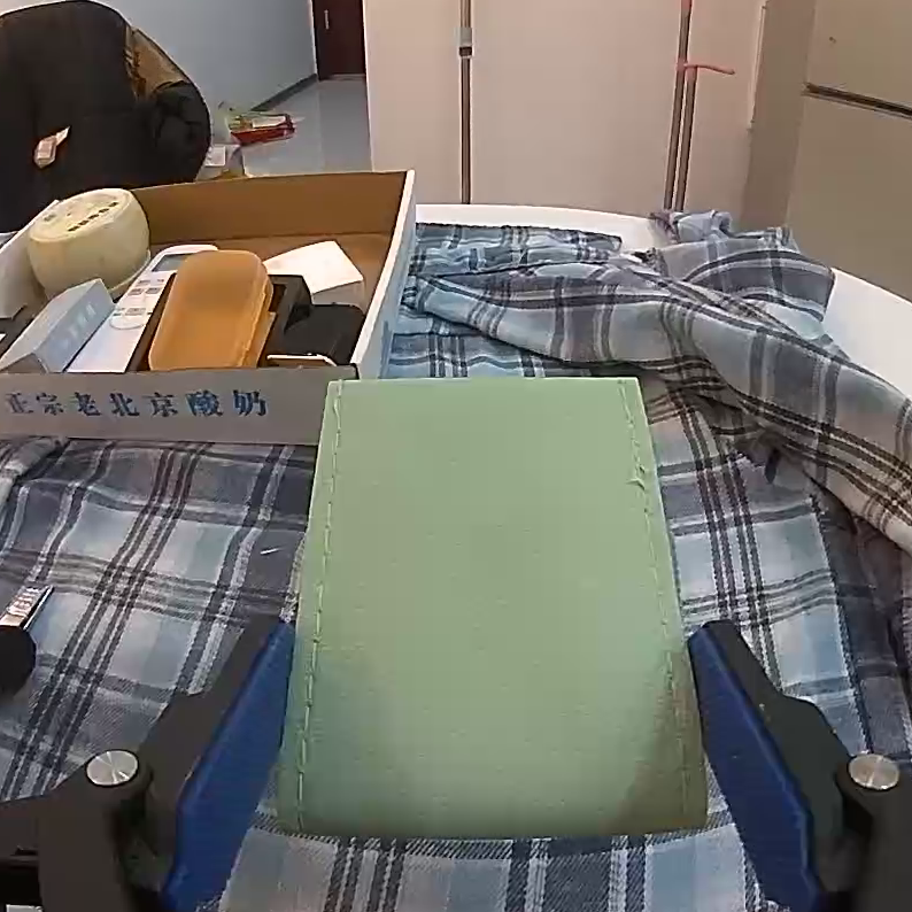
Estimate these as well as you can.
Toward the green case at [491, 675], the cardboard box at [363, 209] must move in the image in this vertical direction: down.
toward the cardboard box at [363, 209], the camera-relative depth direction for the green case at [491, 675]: farther
